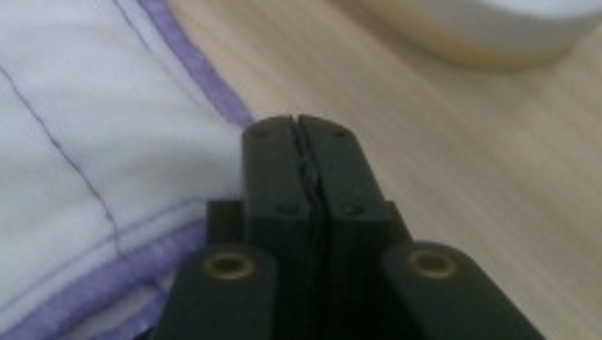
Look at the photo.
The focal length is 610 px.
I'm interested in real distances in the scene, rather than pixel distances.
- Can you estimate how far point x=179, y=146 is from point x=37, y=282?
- 1.5 inches
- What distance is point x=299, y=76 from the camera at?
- 5.9 inches
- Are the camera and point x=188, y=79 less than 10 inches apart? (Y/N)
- Y
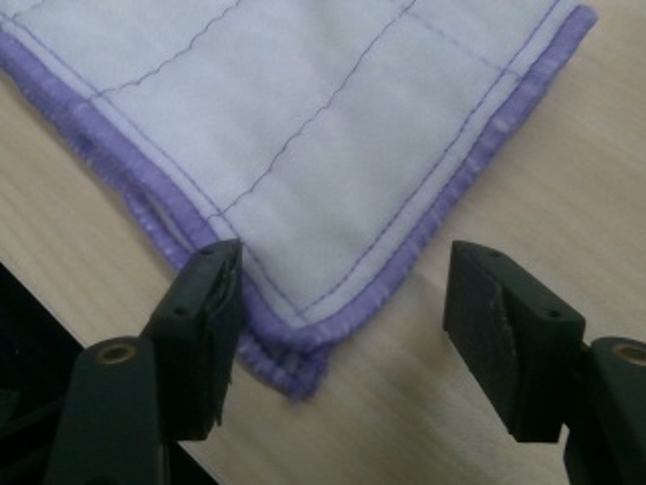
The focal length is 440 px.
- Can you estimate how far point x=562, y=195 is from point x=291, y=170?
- 3.1 inches
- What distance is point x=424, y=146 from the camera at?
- 5.2 inches
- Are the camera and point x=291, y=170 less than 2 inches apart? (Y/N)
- N
